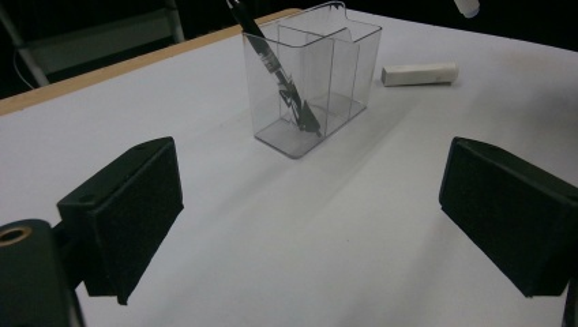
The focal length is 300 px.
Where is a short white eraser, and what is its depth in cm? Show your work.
Pixel: (434, 72)
Edge pixels: (382, 76), (457, 72)
Apparent size = sqrt((457 - 382)^2 + (76 - 72)^2) = 75 px
Physical size: about 9.1 cm
Distance from the camera = focal length * physical size / apparent size = 300 * 9.1 / 75 = 36.4 cm
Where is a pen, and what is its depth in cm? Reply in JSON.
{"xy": [306, 119], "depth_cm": 25.0}
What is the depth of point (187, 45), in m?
0.532
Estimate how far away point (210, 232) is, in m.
0.211
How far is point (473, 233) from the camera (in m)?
0.076
